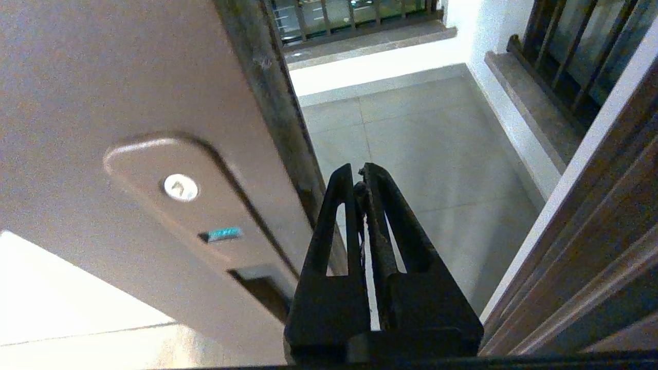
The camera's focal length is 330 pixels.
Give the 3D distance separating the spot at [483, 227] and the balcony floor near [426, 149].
42 cm
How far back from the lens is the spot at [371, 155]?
149 cm
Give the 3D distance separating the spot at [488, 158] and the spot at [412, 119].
38 cm
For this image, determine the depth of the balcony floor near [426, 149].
145 cm
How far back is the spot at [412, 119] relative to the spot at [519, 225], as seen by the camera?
37 cm
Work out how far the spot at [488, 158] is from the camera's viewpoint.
136 cm
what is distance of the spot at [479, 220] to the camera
122 cm
